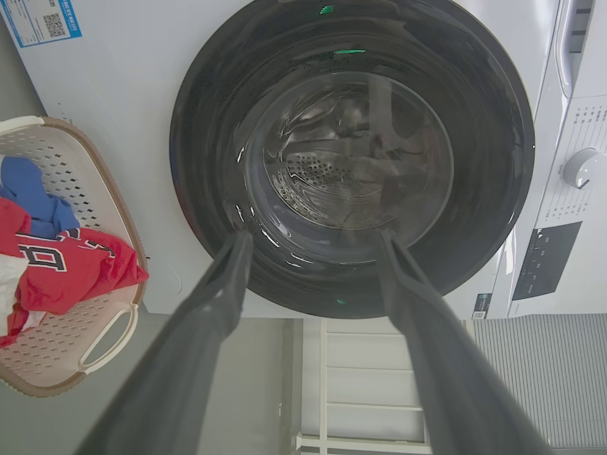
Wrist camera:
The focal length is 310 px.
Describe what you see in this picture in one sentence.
A white front-loading washing machine with a dark round door appears turned sideways, with a basket of red, blue and white laundry beside it and two gripper fingers in the foreground.
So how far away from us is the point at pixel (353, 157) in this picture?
47.6 centimetres
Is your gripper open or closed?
My gripper is open.
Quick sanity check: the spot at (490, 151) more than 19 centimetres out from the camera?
Yes
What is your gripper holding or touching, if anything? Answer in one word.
Nothing
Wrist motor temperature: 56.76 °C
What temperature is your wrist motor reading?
56.76 °C
